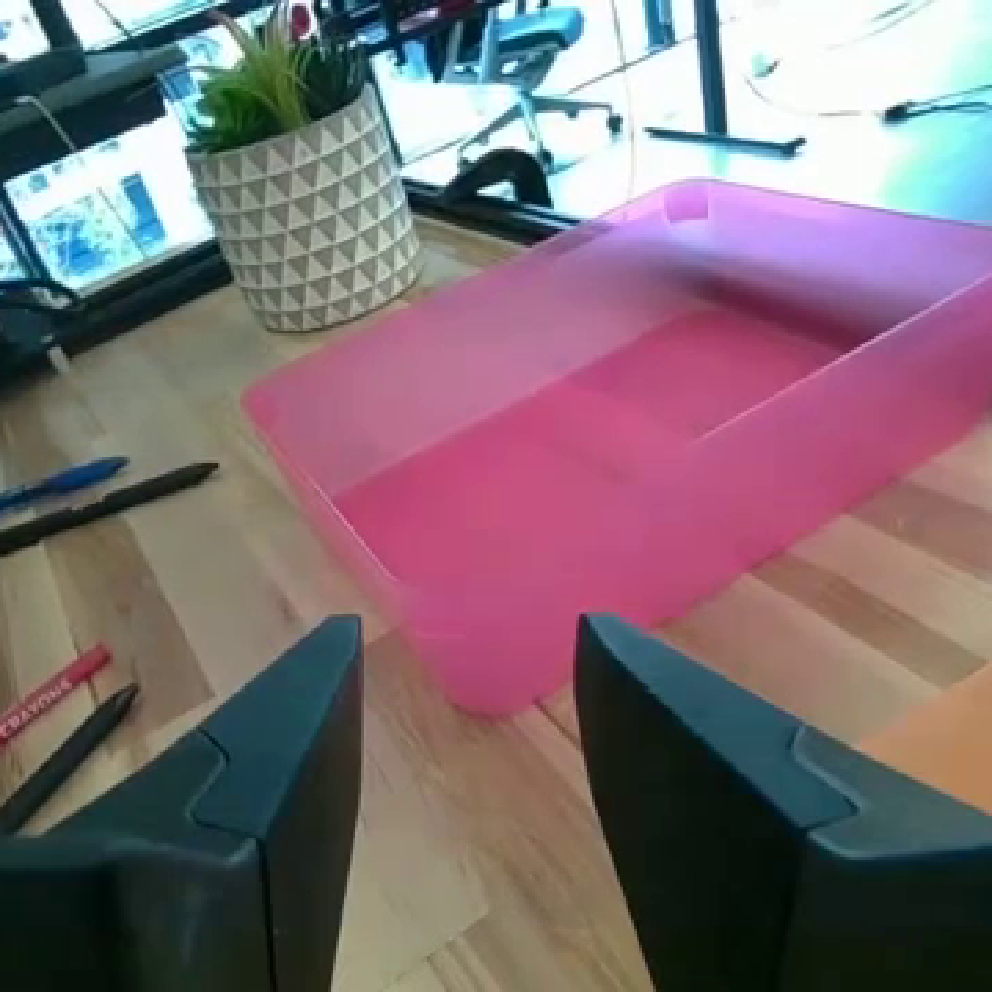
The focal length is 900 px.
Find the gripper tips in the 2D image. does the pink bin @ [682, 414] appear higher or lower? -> higher
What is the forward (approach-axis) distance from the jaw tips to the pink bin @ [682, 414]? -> 297 mm
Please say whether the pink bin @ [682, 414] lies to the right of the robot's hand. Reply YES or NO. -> YES
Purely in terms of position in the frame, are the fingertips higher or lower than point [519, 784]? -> higher
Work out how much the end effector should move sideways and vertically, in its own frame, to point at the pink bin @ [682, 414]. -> 118 mm right and 52 mm down
